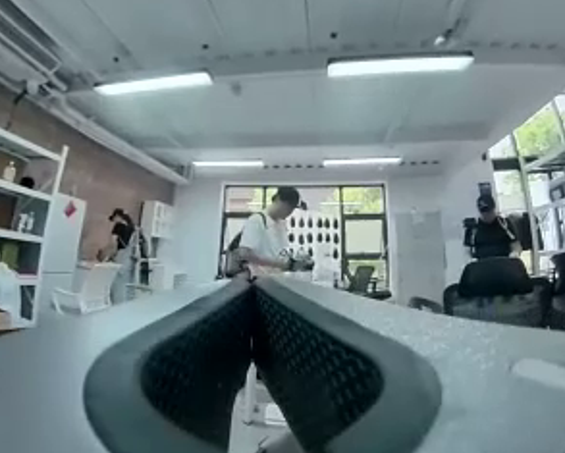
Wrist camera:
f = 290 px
depth of the point at (x=269, y=151): 15.9 feet.
the point at (x=417, y=209) depth (from camera): 20.3 feet.
the point at (x=336, y=16) distance from lens: 6.2 feet.
the point at (x=359, y=182) depth: 20.9 feet.
